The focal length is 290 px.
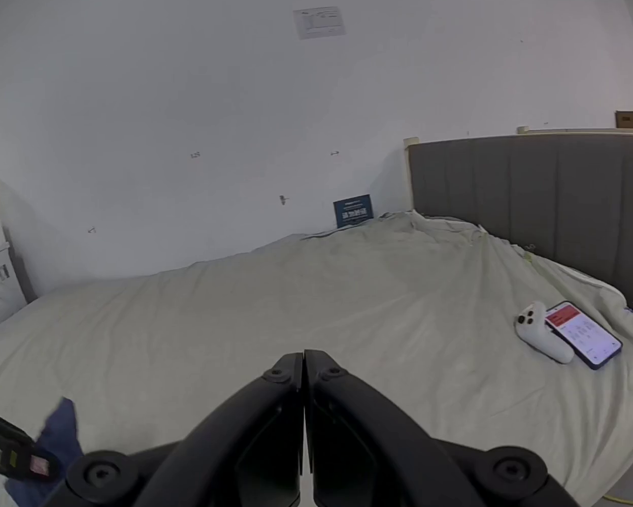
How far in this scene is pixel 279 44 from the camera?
1.038 m

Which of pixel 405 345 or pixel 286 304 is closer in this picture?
pixel 405 345

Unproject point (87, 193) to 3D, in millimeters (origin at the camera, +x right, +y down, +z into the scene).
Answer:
(-1106, -265, 1081)

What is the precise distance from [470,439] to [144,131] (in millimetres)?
1447

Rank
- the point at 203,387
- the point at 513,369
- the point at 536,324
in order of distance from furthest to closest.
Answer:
1. the point at 203,387
2. the point at 536,324
3. the point at 513,369

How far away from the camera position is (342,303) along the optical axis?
2.083 ft

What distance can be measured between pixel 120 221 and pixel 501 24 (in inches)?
93.39

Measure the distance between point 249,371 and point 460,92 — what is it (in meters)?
1.534

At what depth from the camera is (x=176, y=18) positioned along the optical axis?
0.910m

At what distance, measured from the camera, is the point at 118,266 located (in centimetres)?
120.4

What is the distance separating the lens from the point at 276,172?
3.970ft

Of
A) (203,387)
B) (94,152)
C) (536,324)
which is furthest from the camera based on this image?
(94,152)

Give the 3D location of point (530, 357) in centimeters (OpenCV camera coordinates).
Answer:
(32.7, 16.7, 34.9)

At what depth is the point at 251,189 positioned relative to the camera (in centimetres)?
121.3

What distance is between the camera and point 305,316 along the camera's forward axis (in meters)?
0.614

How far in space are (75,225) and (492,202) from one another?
5.704 feet

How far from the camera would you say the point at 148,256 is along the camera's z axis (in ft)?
3.990

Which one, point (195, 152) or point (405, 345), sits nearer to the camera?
point (405, 345)

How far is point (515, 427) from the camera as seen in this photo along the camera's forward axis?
10.25 inches

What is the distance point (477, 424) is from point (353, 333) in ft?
0.928

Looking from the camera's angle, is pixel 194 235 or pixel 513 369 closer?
pixel 513 369

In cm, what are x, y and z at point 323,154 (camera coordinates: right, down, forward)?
(3.0, -43.5, 121.7)

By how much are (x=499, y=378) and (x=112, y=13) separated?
188.5cm
